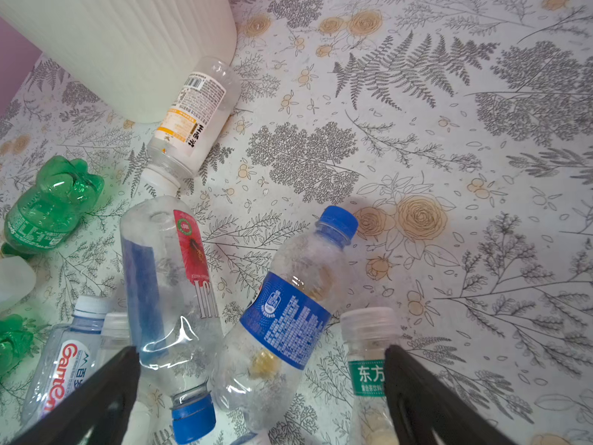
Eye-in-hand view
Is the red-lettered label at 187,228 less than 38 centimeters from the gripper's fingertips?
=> yes
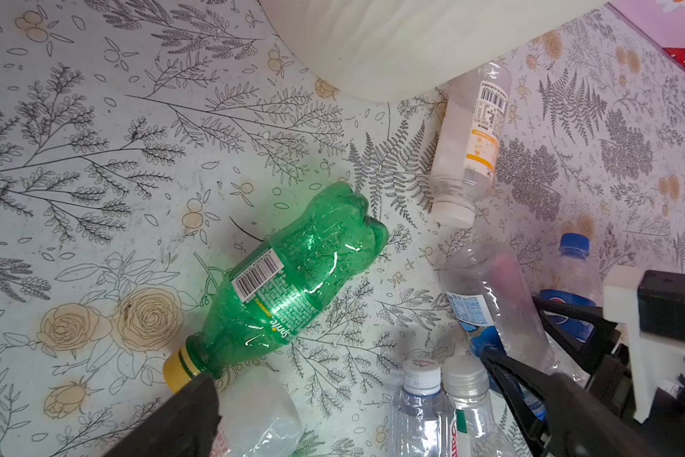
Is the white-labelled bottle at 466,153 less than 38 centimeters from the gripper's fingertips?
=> yes
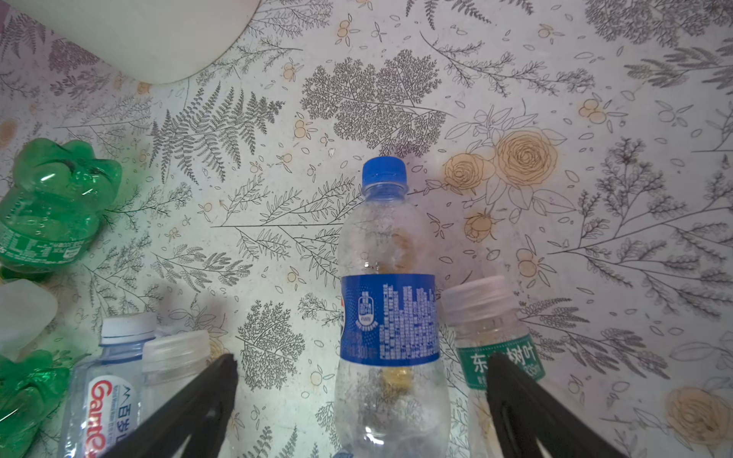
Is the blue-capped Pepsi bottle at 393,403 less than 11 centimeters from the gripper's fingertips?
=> yes
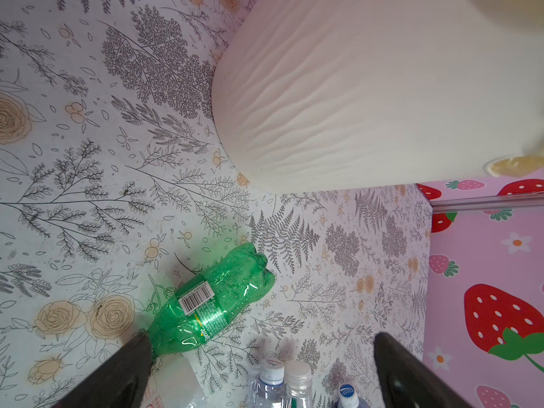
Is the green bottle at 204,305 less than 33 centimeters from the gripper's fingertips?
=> yes
